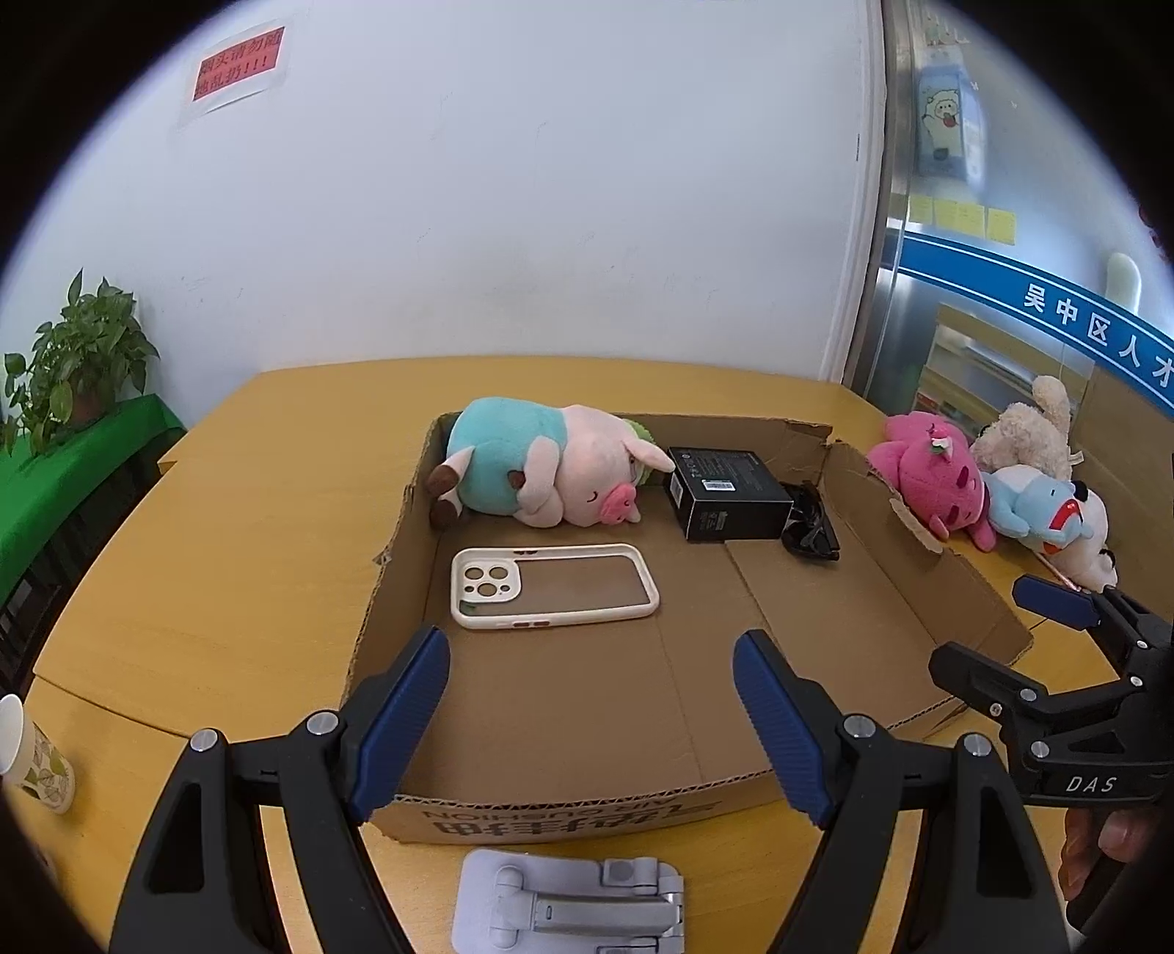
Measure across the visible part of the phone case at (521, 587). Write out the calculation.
Physical size ≈ 15.5 cm
Endpoints: (450, 590), (654, 582)
Size in pixels = √((654 − 450)² + (590 − 582)²) = 204 px
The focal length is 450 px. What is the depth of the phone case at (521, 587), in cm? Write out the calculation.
Depth = focal length × physical size ÷ size in pixels = 450 × 15.5 ÷ 204 = 34.2 cm
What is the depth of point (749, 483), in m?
0.408
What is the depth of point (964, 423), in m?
0.699
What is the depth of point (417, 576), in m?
0.295
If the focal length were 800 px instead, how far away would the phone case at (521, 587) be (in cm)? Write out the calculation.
Depth = focal length × physical size ÷ size in pixels = 800 × 15.5 ÷ 204 = 60.8 cm
